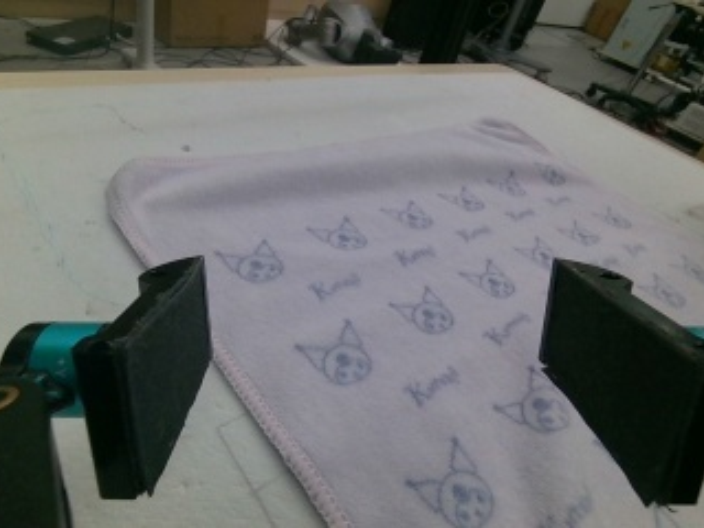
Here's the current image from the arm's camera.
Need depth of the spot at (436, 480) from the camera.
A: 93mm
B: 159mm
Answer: B
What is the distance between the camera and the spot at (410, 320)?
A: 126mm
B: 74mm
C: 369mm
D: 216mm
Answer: D
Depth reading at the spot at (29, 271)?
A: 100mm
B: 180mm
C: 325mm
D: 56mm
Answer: B
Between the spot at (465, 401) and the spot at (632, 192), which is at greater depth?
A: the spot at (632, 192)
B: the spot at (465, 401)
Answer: A
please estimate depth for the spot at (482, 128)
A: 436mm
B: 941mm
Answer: A
